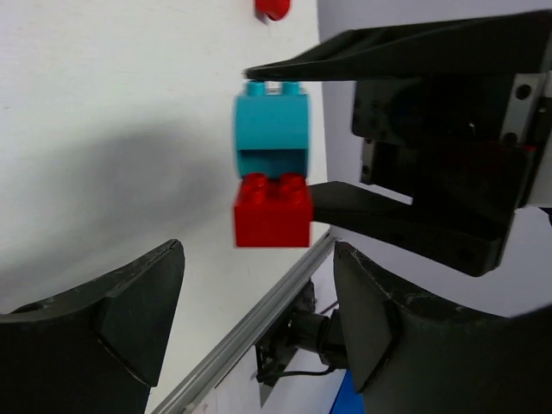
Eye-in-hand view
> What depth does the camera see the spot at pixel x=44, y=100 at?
22.7 cm.
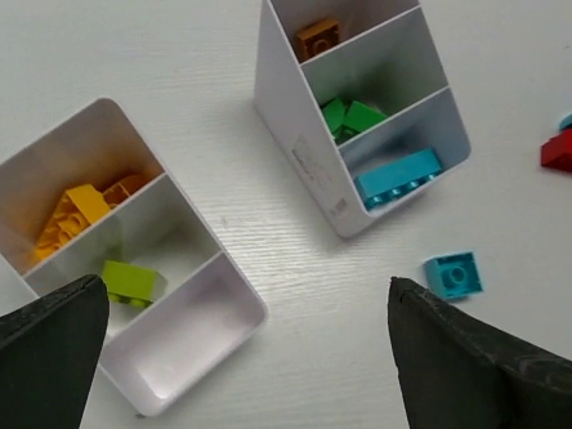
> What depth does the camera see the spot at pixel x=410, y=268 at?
40.0 cm.
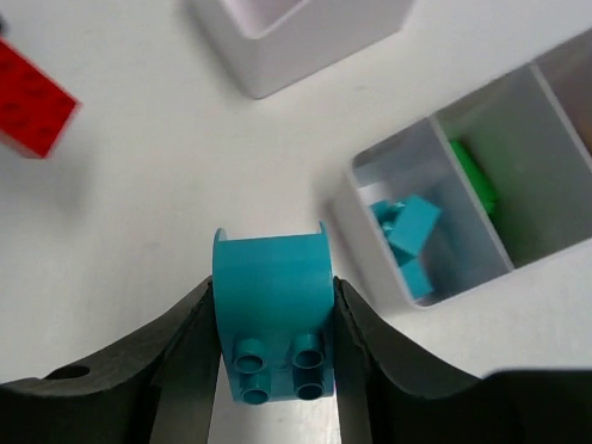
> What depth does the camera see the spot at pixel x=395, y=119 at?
35.0 cm.
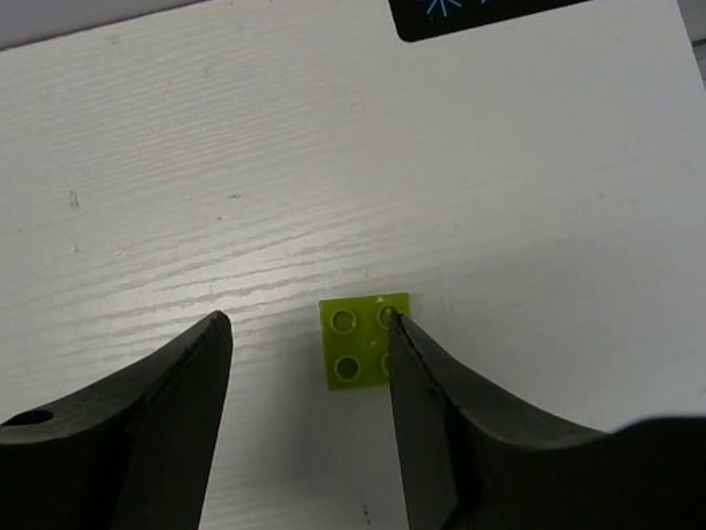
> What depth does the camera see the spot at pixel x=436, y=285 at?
20.4 cm.
